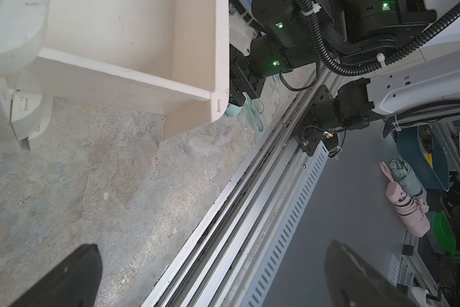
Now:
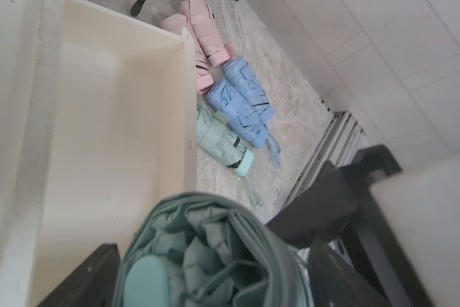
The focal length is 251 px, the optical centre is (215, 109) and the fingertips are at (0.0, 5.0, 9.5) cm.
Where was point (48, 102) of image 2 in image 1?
out of view
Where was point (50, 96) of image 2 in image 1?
out of view
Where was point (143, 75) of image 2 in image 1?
out of view
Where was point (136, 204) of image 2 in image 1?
[150, 40]
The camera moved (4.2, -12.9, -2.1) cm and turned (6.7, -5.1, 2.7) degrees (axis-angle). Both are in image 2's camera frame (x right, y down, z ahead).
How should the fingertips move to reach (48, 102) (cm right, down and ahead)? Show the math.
Same point in image 1: out of view, so can't triangulate
Depth ≈ 18.0 cm
Right of the camera = (x - centre x) · depth / focal length = (48 - 215) · 18.0 / 251 = -12.0 cm
Down from the camera = (y - centre y) · depth / focal length = (102 - 109) · 18.0 / 251 = -0.5 cm
Offset = (right, down, depth) - fingertips = (-12.0, -0.5, 18.0) - (0.0, 5.0, 9.5) = (-12.0, -5.5, 8.5) cm
Between the fingers? no
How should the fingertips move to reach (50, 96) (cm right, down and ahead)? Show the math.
Same point in image 1: out of view, so can't triangulate
Depth ≈ 18.2 cm
Right of the camera = (x - centre x) · depth / focal length = (50 - 215) · 18.2 / 251 = -12.0 cm
Down from the camera = (y - centre y) · depth / focal length = (96 - 109) · 18.2 / 251 = -0.9 cm
Offset = (right, down, depth) - fingertips = (-12.0, -0.9, 18.2) - (0.0, 5.0, 9.5) = (-12.0, -5.9, 8.7) cm
Between the fingers? no
